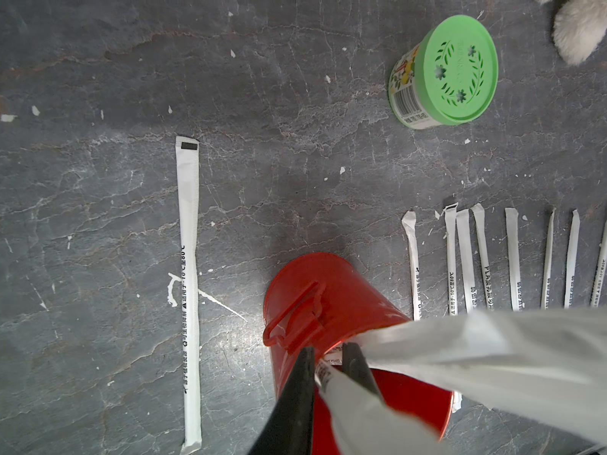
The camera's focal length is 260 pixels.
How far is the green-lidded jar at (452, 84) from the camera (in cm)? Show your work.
True size ≈ 6.8 cm
Edge pixels: (416, 46), (480, 115)
Size in the image = √((480 − 416)² + (115 − 46)²) = 94 px
Distance = focal length × true size / size in the image = 260 × 6.8 / 94 = 18.8 cm
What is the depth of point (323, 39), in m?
0.20
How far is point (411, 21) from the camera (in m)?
0.22
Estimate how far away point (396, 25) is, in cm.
21.9
